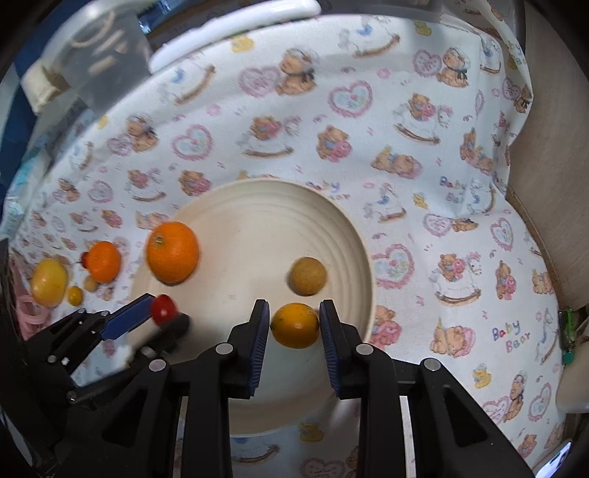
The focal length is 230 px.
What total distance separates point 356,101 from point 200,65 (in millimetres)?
119

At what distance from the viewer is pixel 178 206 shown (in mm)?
211

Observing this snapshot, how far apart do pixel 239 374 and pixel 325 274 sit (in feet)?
0.294

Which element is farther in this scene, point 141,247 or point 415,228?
point 141,247

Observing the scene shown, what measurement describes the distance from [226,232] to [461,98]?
9.35 inches

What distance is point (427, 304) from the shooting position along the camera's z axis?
0.132 m

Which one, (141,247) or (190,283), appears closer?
(190,283)

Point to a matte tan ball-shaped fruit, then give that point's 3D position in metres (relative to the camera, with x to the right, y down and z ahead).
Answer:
(307, 276), at (0.008, 0.017, 0.139)

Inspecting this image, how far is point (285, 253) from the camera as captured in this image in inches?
6.65

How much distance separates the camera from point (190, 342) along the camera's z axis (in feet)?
0.493

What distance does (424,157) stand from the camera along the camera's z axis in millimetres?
167

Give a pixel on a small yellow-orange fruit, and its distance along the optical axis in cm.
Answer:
(295, 324), 11.7 cm

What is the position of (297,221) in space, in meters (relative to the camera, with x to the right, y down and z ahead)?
(0.002, -0.021, 0.178)

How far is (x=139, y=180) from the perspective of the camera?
0.175 m

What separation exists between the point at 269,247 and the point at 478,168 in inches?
9.31

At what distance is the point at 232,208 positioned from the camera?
0.198 m

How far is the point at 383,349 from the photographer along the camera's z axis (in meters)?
0.125

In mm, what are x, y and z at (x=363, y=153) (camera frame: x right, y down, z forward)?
(60, -83, 181)

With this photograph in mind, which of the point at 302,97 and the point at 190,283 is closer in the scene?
the point at 302,97
